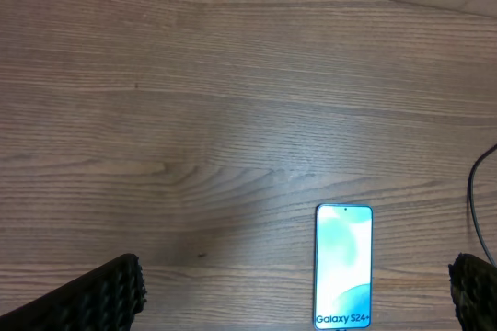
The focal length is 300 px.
From the fingertips, how far forward (along the gripper axis) is the phone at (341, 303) in cm? Return JSON.
=> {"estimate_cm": 19.1}
Checking alignment with the phone: does the arm go left or right? Return JSON.
=> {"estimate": "right"}
